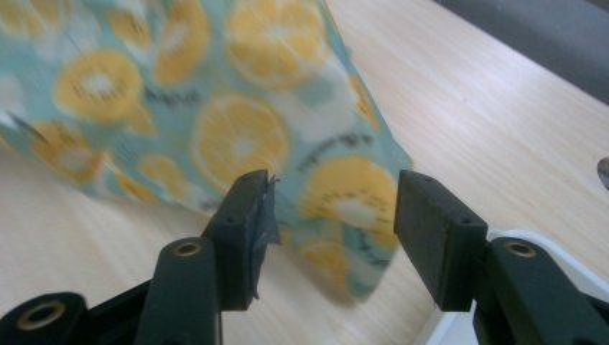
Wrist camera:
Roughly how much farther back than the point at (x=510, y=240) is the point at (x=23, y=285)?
101 mm farther.
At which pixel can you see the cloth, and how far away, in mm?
(x=216, y=108), 174 mm
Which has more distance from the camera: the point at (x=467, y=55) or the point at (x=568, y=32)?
The point at (x=568, y=32), by depth.
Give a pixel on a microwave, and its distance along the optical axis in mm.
This image doesn't seem to have a microwave in it.
